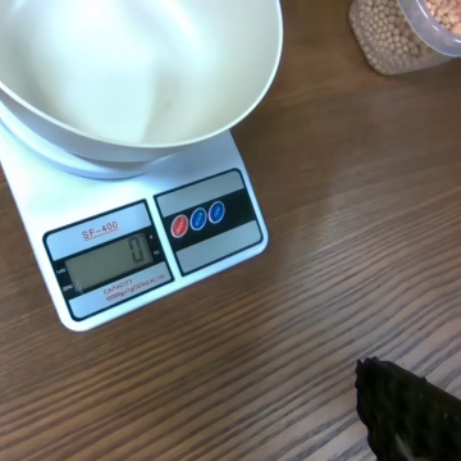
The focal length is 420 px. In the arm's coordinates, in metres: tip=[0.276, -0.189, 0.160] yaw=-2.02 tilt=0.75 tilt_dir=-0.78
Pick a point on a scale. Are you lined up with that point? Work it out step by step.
Scale: pixel (138, 226)
Where the gripper would land if it went straight down: (90, 349)
Offset right in the picture ≈ 0.022 m
Offset up in the picture ≈ 0.076 m
Picture right, in the arm's axes = (cos(yaw), sin(yaw)) = (cos(-2.02), sin(-2.02)) = (-0.434, -0.901)
Picture up, in the arm's axes = (-sin(yaw), cos(yaw)) = (0.901, -0.434)
Move = offset right · picture right + offset up · picture up = 0.022 · (-0.434, -0.901) + 0.076 · (0.901, -0.434) = (0.059, -0.053) m
New position = tip + move = (0.276, -0.189) + (0.059, -0.053) = (0.335, -0.242) m
Length of the move = √(0.059² + (-0.053)²) = 0.079 m
Lined up (within 0.02 m)? 0.079 ≥ 0.02, so no
